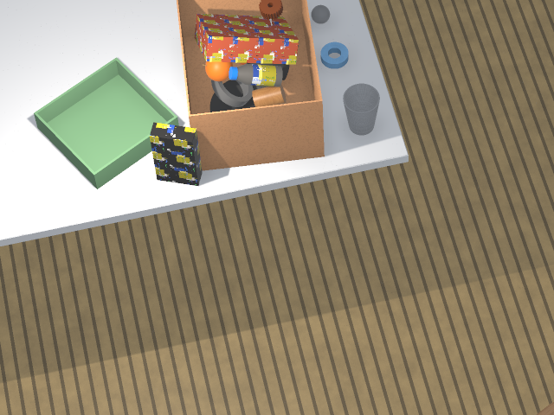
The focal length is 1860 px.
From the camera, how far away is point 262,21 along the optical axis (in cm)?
436.6

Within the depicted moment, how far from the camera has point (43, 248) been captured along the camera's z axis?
4979 mm

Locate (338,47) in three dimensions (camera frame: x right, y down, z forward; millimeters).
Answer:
(149, -386, 4468)

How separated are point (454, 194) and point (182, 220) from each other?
0.74 m

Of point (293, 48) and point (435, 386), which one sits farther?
point (435, 386)

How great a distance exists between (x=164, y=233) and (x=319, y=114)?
0.95 m

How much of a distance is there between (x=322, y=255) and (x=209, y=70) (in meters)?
0.82

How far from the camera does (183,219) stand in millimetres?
5012

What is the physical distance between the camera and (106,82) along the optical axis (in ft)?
14.62

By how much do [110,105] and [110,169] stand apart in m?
0.21

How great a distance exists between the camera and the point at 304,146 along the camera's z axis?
427.5 cm

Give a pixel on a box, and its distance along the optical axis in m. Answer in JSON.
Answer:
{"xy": [246, 39], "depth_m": 4.239}

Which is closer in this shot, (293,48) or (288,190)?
(293,48)

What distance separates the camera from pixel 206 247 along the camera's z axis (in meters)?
4.96

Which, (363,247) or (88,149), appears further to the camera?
(363,247)

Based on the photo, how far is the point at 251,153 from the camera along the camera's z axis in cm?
427.5

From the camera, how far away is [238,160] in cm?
429.3

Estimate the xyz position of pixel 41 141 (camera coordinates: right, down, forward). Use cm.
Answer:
(-55.6, -15.6, 437.6)
